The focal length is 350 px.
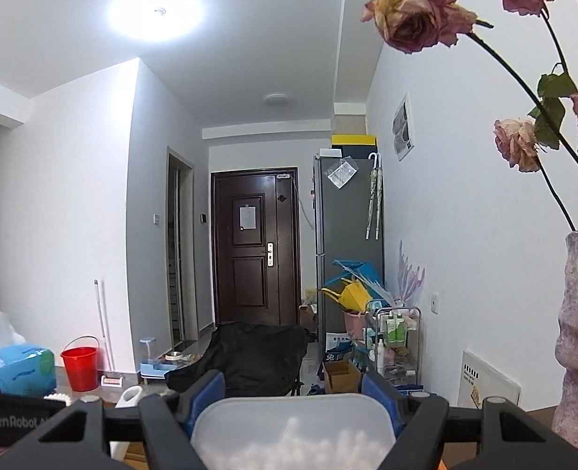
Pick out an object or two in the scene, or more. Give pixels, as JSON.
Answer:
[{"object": "translucent plastic container", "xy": [293, 435]}]

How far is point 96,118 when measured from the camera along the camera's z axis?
253.8 centimetres

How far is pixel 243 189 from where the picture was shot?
4.653m

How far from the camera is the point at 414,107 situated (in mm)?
1804

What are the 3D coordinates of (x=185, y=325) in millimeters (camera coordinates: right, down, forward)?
(-1159, 976, 3659)

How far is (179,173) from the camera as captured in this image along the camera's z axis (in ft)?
12.719

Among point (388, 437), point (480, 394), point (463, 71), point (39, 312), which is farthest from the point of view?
point (39, 312)

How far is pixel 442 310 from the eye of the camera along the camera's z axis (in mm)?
1468

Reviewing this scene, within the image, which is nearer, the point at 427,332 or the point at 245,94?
the point at 427,332

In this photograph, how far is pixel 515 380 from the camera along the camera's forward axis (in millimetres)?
791

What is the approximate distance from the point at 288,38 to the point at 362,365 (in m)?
2.510

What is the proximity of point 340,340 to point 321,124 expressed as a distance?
2882 mm

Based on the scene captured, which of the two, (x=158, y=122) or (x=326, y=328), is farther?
(x=158, y=122)

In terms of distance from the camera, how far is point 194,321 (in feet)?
12.319

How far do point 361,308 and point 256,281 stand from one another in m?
2.422

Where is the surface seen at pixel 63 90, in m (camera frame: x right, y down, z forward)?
(-2.093, -1.469, 2.598)

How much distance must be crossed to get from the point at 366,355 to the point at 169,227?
242.4cm

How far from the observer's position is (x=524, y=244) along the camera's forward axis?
82.4 cm
